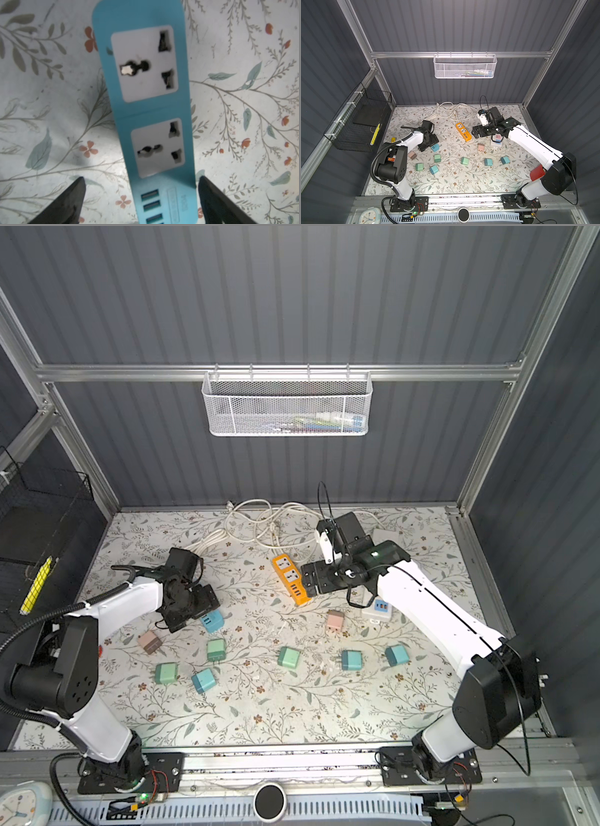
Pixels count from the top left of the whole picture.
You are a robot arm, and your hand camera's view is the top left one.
The distance between the lens and the blue power strip at pixel (146, 97) is 7.3 centimeters.
Of the two, point (227, 215) and point (104, 86), the farther is point (104, 86).
Measured from the camera, point (27, 48) is 7.7 centimeters away.
Measured in 3D, the distance from point (227, 215) to the blue power strip at pixel (146, 97) is 7.0 centimeters.
Straight-line distance, point (229, 210) to point (27, 48): 14.8 centimeters.
The estimated distance from point (175, 198) to point (2, 54) is 14.9 centimeters.
Point (229, 210) and point (175, 198) differ in depth, and the closer of them is point (229, 210).
From point (4, 173) to point (104, 86) it is 10.0 centimeters.
